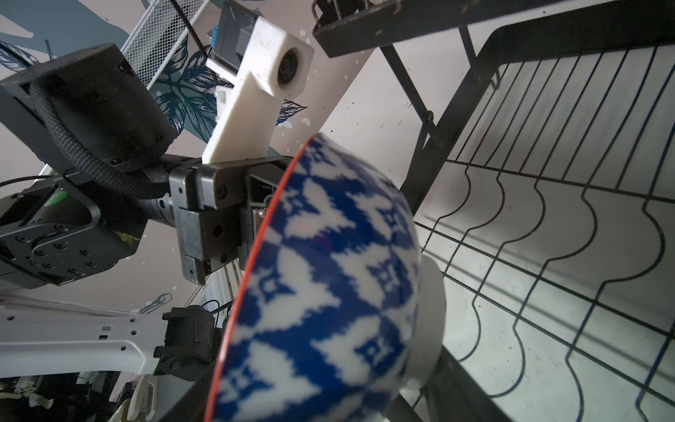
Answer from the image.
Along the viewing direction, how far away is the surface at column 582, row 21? 23.9 cm
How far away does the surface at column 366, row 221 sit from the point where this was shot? 6.3 cm
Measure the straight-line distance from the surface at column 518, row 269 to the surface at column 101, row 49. 34.5 cm
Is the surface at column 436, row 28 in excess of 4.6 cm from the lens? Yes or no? Yes
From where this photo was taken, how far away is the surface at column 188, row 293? 69.4 cm
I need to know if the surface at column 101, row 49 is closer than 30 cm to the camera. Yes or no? Yes
